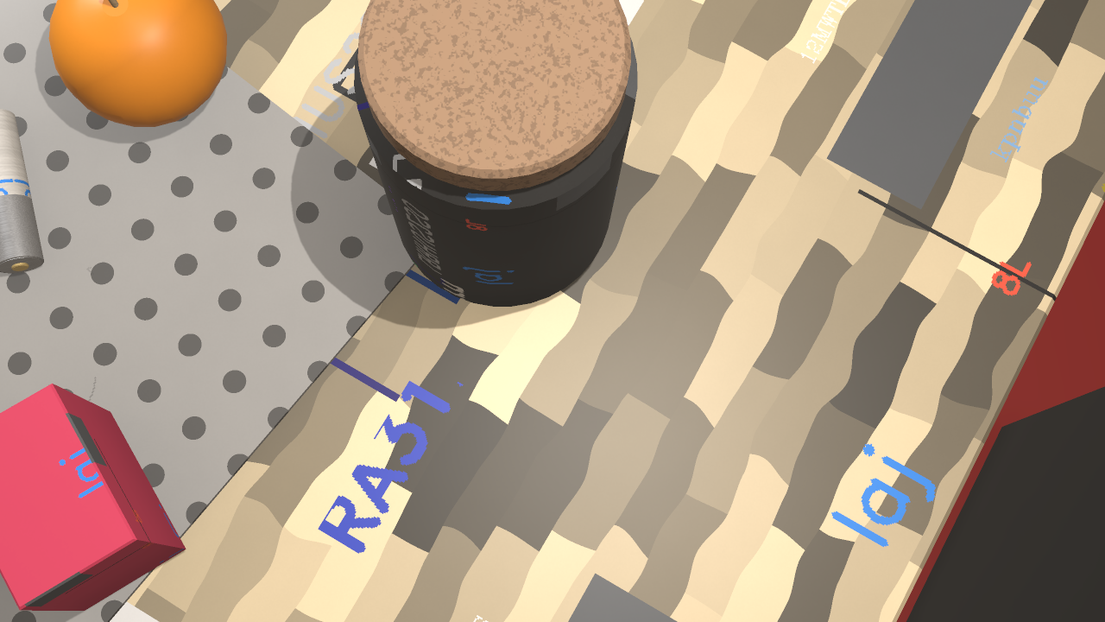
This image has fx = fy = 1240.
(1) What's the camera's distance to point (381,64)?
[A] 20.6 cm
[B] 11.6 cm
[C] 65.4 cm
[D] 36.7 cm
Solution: D
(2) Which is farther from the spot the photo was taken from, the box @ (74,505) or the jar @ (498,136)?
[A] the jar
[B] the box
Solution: B
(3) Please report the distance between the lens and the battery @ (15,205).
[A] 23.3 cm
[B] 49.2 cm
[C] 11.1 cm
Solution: B
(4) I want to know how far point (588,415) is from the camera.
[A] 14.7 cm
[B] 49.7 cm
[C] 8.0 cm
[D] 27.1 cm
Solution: B
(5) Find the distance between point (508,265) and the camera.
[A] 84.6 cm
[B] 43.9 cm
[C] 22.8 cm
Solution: B
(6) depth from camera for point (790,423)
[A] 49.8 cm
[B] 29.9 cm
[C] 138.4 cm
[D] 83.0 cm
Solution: A
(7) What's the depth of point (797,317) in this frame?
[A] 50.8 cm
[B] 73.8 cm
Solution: A
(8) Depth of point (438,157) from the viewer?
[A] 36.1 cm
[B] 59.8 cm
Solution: A
